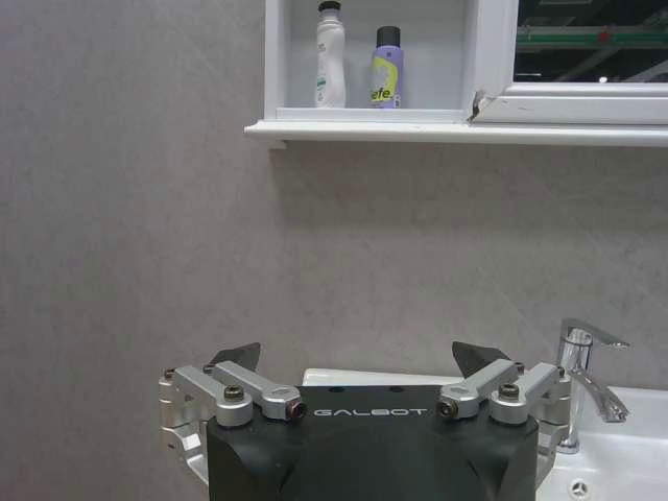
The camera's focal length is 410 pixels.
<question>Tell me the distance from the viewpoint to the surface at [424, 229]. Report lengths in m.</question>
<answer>It's about 0.638 metres away.</answer>
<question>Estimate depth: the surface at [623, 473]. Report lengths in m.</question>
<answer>I'd say 0.536 metres.</answer>
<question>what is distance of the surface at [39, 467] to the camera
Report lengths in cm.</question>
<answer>That's 76.1 centimetres.</answer>
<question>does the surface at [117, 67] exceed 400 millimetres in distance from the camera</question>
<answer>yes</answer>
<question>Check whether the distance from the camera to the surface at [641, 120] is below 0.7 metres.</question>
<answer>yes</answer>
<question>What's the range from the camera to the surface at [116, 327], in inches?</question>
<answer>Approximately 28.0 inches.</answer>
